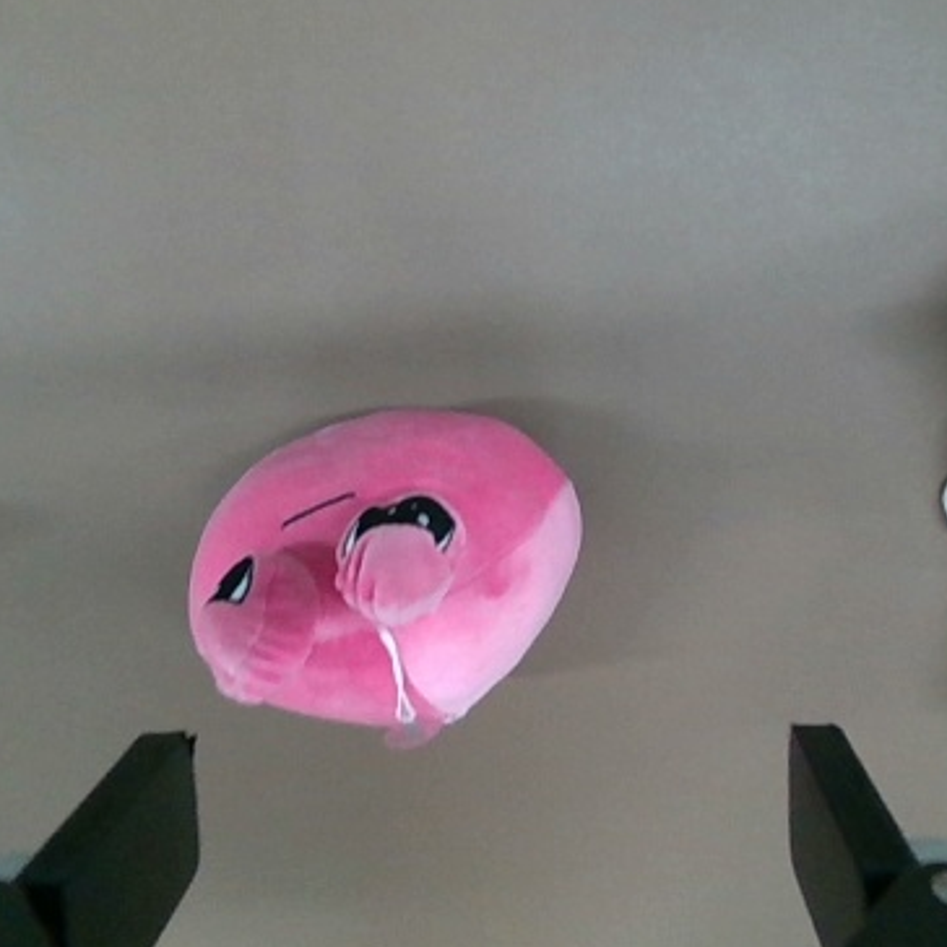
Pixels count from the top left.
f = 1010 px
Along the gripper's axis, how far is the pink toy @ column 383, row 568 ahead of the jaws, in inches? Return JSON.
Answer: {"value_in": 7.9}
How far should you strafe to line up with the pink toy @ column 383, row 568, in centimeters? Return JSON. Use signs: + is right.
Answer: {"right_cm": -5.2}
